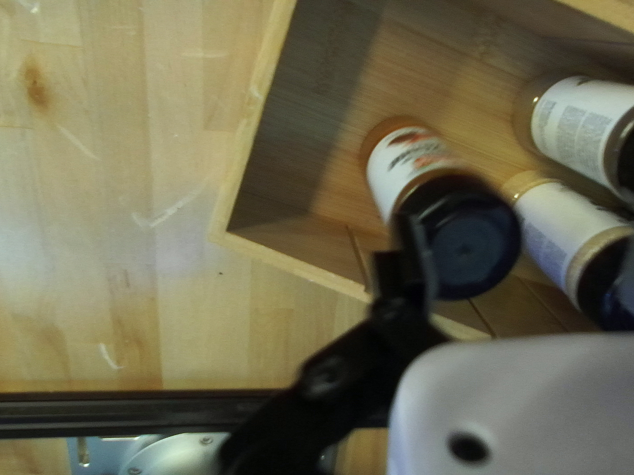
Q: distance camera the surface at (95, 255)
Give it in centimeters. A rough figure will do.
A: 28 cm.
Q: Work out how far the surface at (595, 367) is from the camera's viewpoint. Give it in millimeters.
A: 82 mm.
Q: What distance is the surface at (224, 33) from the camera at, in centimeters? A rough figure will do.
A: 23 cm.
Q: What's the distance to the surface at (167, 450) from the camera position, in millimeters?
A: 329 mm.
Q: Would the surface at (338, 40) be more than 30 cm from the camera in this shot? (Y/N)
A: N.
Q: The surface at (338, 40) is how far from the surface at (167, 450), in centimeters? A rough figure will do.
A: 29 cm.
